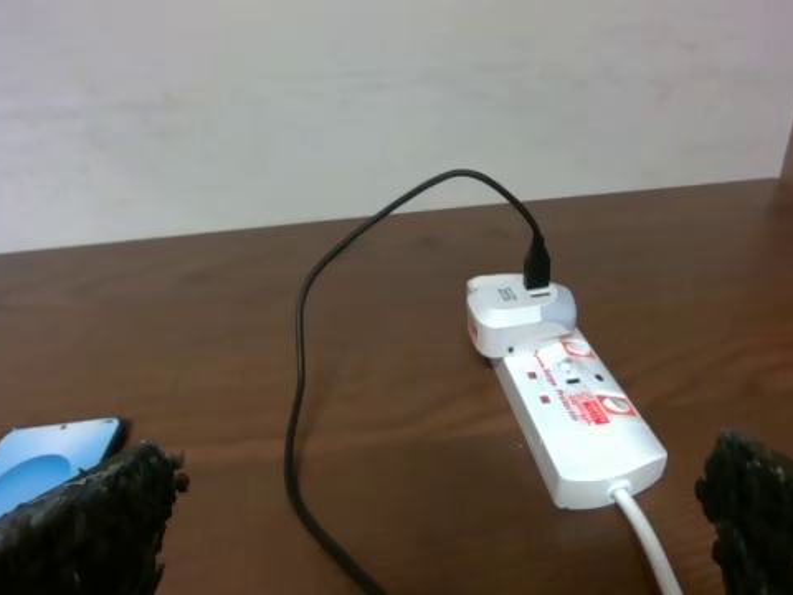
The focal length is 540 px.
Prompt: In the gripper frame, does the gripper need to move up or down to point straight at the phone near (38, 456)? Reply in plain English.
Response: Shift down.

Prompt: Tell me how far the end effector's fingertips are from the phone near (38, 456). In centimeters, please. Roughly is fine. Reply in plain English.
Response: Looks like 32 cm.

